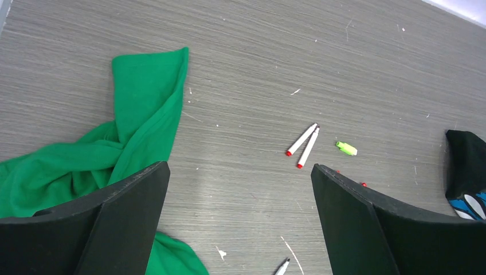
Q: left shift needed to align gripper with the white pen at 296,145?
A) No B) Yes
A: A
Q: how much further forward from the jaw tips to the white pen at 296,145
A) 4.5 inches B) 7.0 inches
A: B
